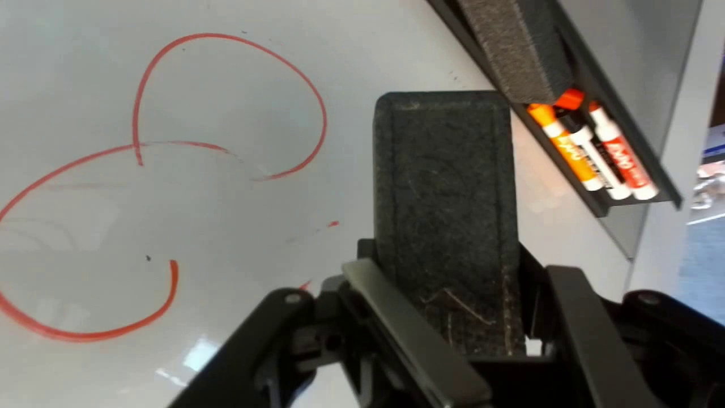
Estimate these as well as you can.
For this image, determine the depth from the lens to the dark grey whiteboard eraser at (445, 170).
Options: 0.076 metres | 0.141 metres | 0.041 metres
0.141 metres
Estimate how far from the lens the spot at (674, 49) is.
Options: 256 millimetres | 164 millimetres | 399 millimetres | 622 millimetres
622 millimetres
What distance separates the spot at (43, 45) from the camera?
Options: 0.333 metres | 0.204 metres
0.204 metres
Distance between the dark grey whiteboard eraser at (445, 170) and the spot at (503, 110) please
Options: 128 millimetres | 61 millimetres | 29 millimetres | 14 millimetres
29 millimetres
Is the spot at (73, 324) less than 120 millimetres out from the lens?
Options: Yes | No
No
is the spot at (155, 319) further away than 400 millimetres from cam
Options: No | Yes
No
